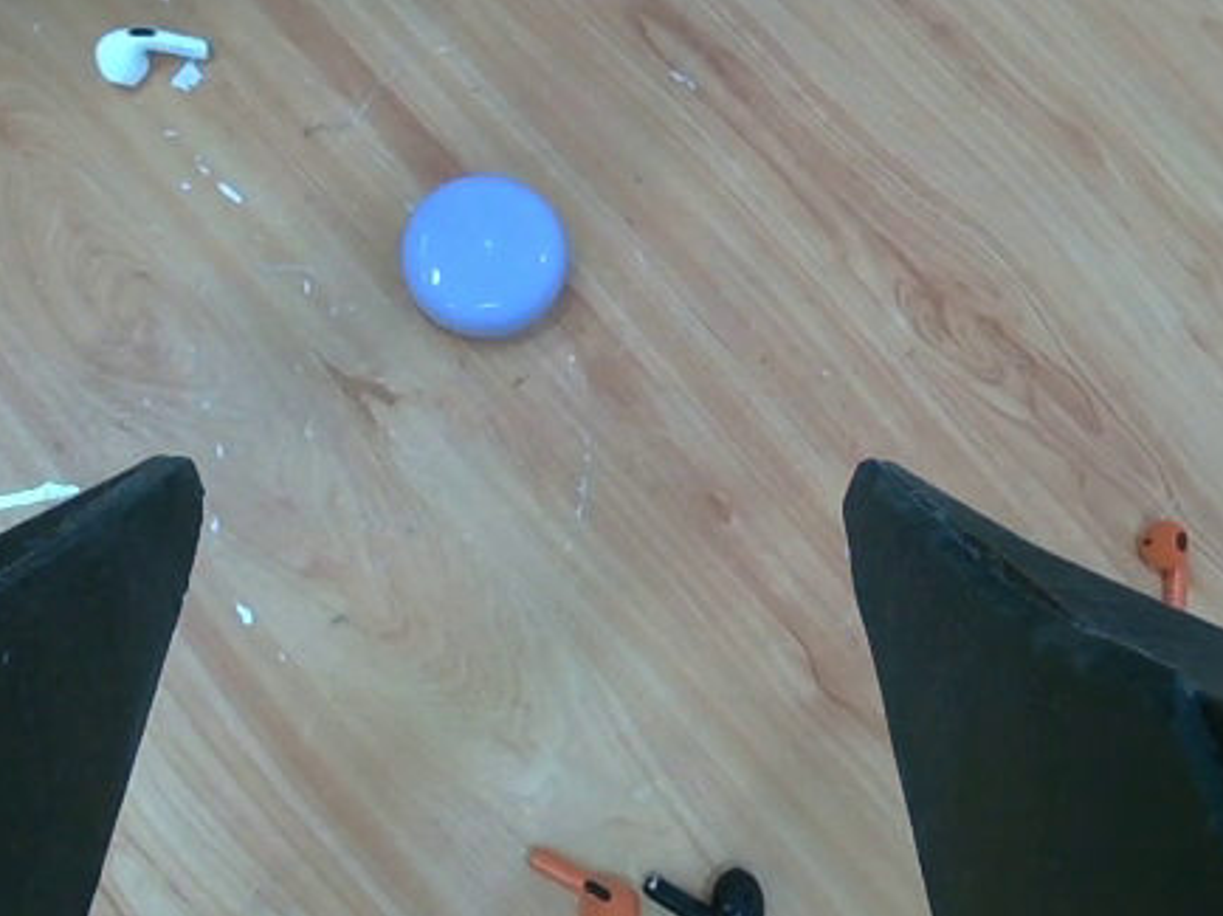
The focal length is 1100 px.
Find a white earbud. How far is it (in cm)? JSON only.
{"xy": [119, 54], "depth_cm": 32.9}
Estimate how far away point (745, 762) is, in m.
0.31
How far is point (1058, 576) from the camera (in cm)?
10.2
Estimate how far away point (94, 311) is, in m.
0.32
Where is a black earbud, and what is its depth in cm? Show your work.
Pixel: (734, 908)
Edge pixels: (664, 907), (763, 899)
Size in the image = sqrt((763 - 664)^2 + (907 - 899)^2) = 99 px
Actual size ≈ 2.7 cm
Distance from the camera = focal length * actual size / size in the image = 1100 * 2.7 / 99 = 30.0 cm
